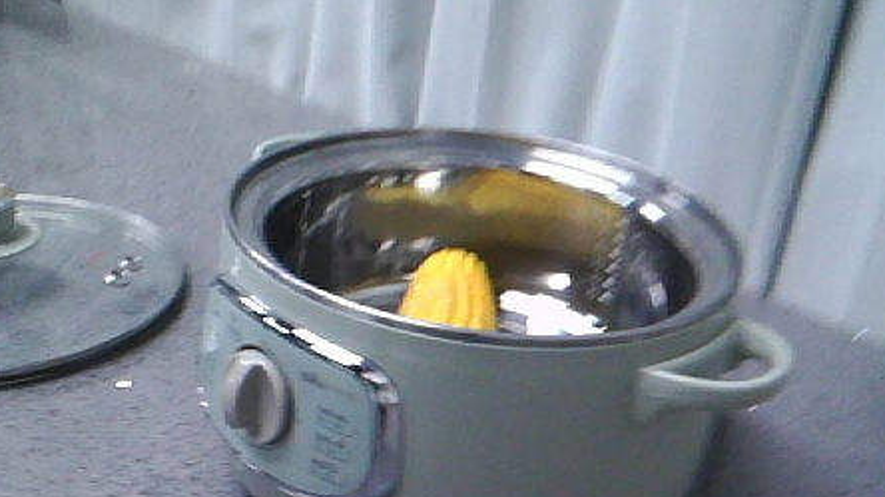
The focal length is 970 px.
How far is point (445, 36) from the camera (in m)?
0.855
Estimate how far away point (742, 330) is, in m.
0.416
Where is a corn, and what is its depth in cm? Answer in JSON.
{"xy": [449, 292], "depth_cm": 49.1}
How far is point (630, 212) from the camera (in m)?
0.520
